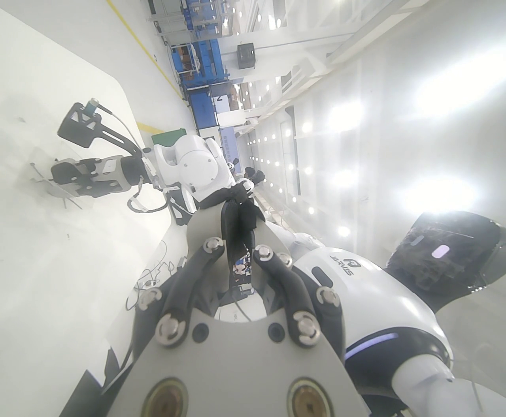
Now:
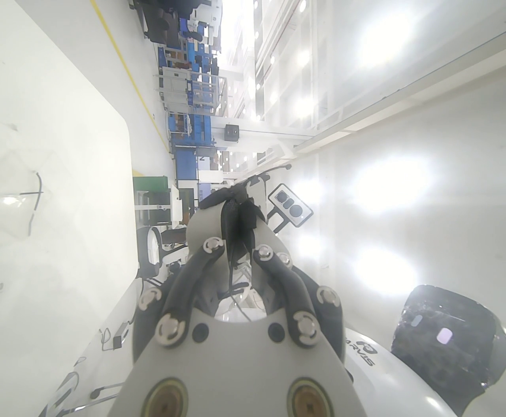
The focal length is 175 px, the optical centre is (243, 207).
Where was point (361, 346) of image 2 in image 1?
[347, 262]
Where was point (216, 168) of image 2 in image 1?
[236, 107]
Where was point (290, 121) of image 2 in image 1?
[322, 16]
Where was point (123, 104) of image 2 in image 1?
[122, 52]
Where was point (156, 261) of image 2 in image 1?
[195, 210]
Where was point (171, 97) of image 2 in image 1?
[168, 25]
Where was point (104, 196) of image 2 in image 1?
hidden
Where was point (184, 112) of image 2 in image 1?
[187, 42]
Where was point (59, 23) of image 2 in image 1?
out of view
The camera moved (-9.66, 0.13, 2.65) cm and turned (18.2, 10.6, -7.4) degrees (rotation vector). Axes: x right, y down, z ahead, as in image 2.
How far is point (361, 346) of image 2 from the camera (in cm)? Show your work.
Match in image 1: (347, 262)
Lens distortion: small
With the camera's turn undone = (347, 262) rotated by (-18.2, -10.6, 7.4) degrees = (309, 336)
Shift in x = 309 - 361 = -52 px
Pixels from centre = 309 - 243 = 66 px
Depth = (focal length * move right - pixels from centre * move ahead) / shift = (175 * (-9.66) - 66 * 2.65) / (-52) = (-1690.5 - 174.9) / (-52) = -1865.4 / (-52) = 35.9 cm
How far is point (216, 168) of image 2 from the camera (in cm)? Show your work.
Match in image 1: (236, 107)
Lens distortion: small
With the camera's turn undone = (236, 107) rotated by (-18.2, -10.6, 7.4) degrees = (214, 168)
Shift in x = 214 - 216 = -2 px, too small to triangulate
Depth by eye: about 631.9 cm
